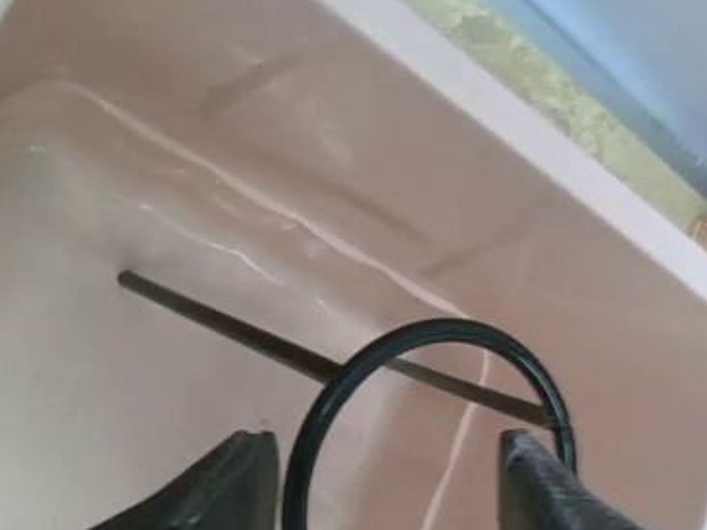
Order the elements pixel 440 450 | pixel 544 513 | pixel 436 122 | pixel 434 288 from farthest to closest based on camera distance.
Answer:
pixel 440 450 → pixel 434 288 → pixel 436 122 → pixel 544 513

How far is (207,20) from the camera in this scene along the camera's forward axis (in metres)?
0.171

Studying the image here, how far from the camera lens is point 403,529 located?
1.022 feet

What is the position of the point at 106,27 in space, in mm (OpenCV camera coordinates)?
(-52, -51, 186)

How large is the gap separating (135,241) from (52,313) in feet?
0.112

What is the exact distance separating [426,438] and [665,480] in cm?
11.6

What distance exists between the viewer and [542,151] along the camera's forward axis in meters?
0.180

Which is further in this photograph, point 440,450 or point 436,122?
point 440,450

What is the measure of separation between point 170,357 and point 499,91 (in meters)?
0.157

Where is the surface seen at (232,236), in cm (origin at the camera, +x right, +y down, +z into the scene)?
(-4.1, -1.0, 28.8)

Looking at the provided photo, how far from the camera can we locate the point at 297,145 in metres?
0.212

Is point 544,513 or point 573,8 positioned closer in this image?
point 544,513

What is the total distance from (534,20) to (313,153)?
0.654 ft

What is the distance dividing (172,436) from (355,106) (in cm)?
14.8

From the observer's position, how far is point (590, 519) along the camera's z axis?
95mm

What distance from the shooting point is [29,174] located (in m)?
0.263

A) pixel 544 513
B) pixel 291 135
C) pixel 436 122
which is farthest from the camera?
pixel 291 135

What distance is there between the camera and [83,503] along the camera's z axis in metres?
0.267

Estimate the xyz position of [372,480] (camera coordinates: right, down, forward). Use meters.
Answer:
(0.008, 0.084, 0.318)

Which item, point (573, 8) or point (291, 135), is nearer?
point (291, 135)

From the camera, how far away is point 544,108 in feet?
1.223

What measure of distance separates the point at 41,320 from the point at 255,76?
0.400 ft

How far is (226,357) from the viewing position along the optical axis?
11.48 inches
